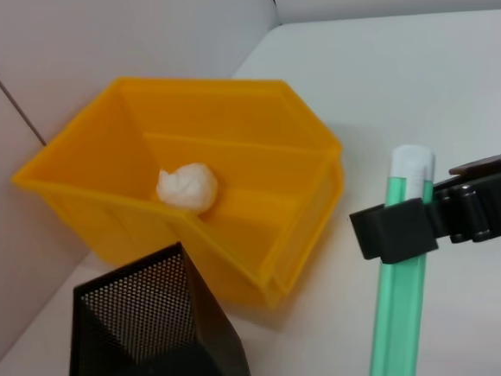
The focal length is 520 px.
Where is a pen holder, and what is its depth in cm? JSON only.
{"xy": [147, 315], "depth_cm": 33.6}
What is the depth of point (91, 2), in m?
0.492
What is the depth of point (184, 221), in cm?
32.1
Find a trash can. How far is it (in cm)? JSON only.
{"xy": [260, 220], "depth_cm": 47.0}
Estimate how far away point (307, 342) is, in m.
0.366
